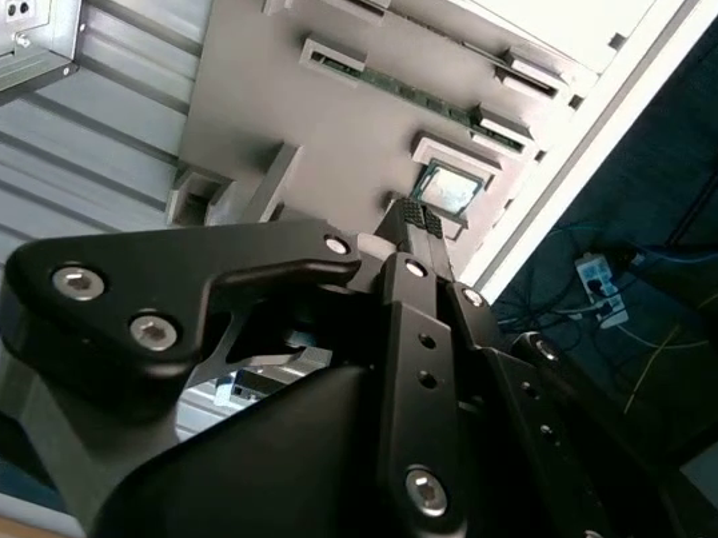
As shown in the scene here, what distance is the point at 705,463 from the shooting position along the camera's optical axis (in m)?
1.57

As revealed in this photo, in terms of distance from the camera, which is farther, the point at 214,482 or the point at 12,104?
the point at 12,104

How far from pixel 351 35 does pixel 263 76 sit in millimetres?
61

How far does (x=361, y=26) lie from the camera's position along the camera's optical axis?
306 mm

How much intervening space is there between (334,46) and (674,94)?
1045mm

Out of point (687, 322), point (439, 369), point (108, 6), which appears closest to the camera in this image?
point (439, 369)

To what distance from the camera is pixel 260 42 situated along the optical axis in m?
0.32

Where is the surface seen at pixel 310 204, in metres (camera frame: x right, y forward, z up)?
(-0.034, 0.374, 0.045)

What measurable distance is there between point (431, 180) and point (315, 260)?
25.1cm

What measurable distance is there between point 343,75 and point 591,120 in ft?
0.53

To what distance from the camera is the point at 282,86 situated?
1.087ft

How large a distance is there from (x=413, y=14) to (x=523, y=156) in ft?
0.34

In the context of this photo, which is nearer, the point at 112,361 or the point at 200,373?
the point at 112,361

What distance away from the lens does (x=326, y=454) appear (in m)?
0.07

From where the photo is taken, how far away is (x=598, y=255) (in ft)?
4.19

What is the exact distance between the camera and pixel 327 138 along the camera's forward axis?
1.137 feet

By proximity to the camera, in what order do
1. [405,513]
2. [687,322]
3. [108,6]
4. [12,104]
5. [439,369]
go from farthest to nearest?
[687,322] > [12,104] > [108,6] > [439,369] > [405,513]

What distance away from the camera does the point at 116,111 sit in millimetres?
357

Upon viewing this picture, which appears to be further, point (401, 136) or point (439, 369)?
point (401, 136)

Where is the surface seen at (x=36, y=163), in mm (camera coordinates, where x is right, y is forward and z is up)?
(-231, 384, 76)

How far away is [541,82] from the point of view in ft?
0.98

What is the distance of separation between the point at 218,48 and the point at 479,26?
6.17 inches

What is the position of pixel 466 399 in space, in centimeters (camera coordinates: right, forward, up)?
(2.1, 10.3, -2.6)
